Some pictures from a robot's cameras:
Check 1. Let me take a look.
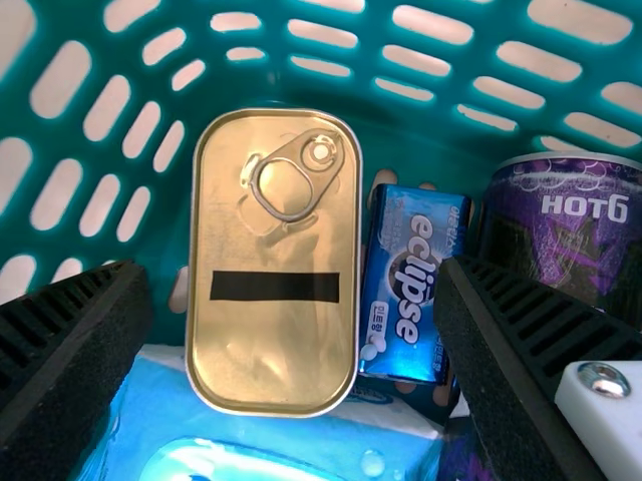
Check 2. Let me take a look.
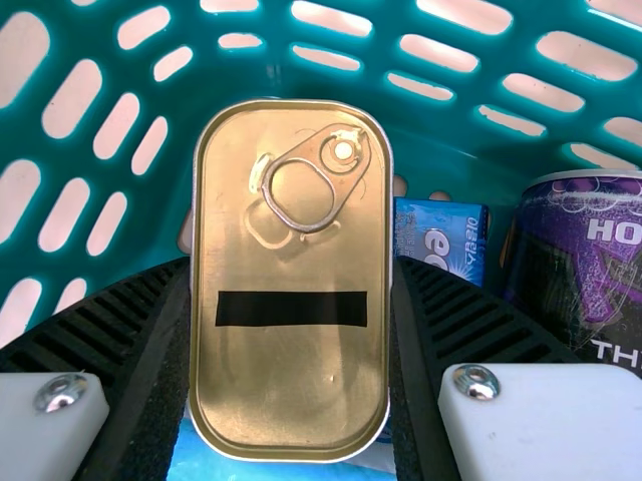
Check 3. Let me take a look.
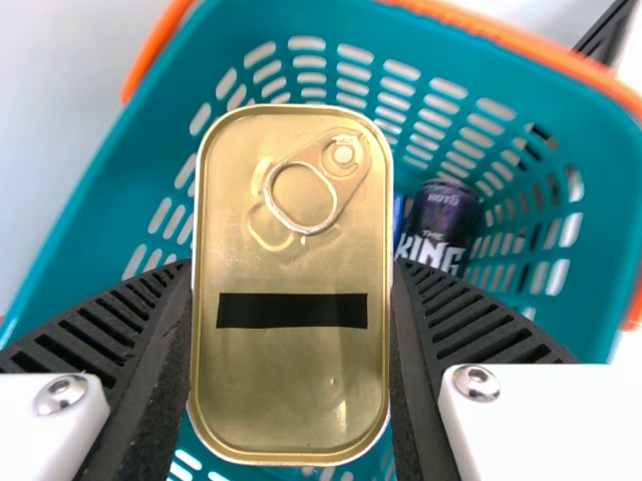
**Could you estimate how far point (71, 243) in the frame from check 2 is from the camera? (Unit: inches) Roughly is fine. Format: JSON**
{"estimate_in": 5}

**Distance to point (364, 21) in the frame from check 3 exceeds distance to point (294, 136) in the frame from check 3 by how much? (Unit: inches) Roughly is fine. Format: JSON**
{"estimate_in": 5}

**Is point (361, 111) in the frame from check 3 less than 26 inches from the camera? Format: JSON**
{"estimate": true}

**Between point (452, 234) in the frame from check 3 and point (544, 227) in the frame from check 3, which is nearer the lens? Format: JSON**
{"estimate": "point (544, 227) in the frame from check 3"}

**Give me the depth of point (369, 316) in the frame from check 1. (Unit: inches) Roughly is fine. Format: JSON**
{"estimate_in": 6}

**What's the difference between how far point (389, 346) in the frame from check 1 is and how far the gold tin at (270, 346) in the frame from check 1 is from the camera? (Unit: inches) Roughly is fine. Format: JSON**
{"estimate_in": 1}

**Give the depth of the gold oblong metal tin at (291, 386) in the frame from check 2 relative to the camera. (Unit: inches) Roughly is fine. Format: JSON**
{"estimate_in": 4}

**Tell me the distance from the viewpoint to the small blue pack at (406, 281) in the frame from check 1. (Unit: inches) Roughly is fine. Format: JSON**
{"estimate_in": 6}

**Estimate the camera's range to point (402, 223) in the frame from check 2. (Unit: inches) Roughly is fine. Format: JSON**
{"estimate_in": 5}

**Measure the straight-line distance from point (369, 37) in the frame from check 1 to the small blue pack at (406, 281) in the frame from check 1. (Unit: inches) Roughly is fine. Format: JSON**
{"estimate_in": 4}

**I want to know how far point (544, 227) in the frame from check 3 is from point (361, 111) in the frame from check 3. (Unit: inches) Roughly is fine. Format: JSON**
{"estimate_in": 7}

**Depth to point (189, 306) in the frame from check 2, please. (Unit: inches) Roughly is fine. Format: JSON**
{"estimate_in": 4}

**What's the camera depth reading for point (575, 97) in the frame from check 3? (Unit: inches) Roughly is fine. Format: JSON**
{"estimate_in": 8}

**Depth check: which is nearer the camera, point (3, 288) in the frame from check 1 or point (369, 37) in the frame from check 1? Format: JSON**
{"estimate": "point (3, 288) in the frame from check 1"}

